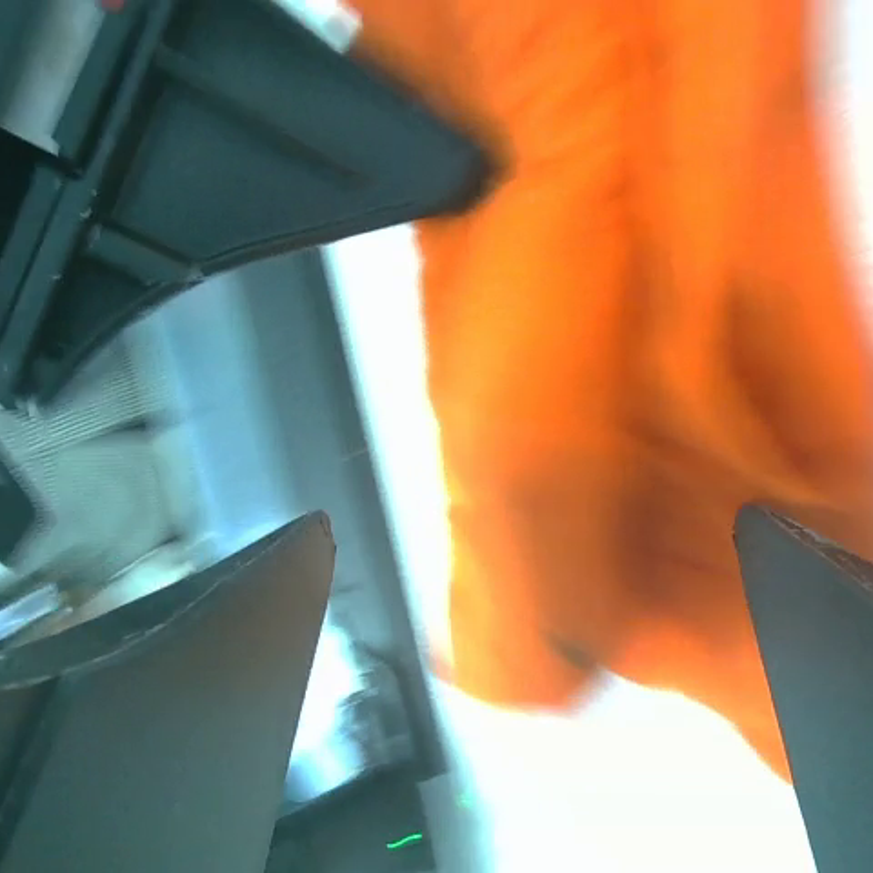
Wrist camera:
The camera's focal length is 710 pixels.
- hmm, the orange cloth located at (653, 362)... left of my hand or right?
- Confirmed: right.
